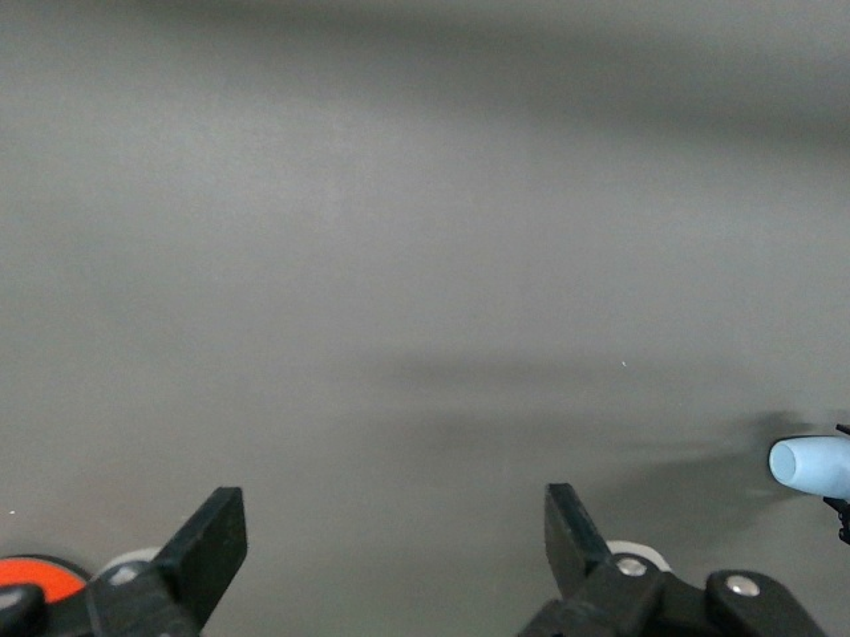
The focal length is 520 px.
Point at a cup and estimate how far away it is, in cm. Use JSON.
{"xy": [810, 465], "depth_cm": 60.8}
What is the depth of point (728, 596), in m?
0.09
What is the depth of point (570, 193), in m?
0.58
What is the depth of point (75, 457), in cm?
57.0
